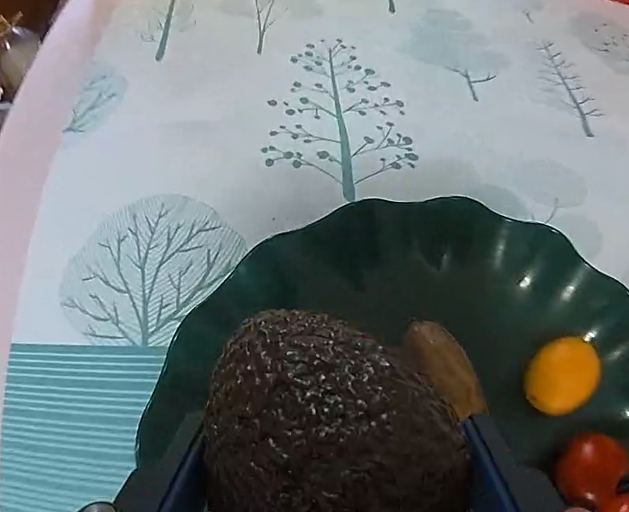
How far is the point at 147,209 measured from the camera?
0.25 m

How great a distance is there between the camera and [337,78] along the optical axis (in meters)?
0.28

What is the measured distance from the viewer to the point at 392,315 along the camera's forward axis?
0.21 meters

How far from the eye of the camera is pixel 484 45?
0.995 feet

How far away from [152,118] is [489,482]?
0.869 feet

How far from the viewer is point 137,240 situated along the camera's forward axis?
0.24 metres

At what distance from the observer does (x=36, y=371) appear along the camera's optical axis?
20.9cm

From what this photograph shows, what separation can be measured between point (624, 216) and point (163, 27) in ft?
1.09

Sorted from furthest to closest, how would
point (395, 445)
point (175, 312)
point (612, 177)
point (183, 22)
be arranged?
point (183, 22), point (612, 177), point (175, 312), point (395, 445)

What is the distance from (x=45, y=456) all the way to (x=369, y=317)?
0.553 ft

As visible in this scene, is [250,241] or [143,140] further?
[143,140]

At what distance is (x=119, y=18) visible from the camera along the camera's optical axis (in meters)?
0.33

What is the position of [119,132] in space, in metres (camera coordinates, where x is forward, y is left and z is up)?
(0.271, 0.118, 0.077)

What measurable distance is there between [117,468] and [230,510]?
5.14 inches

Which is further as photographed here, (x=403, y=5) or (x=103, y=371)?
(x=403, y=5)

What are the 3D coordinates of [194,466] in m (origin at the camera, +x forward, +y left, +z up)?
(0.095, 0.026, -0.045)

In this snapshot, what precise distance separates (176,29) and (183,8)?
28mm

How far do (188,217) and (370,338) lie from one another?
0.16 m

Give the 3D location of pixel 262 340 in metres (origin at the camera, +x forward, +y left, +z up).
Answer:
(0.104, 0.011, -0.018)

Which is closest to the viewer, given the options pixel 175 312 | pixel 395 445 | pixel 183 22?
pixel 395 445

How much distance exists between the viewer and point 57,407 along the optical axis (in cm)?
20.1

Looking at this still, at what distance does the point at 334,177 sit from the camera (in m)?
0.25
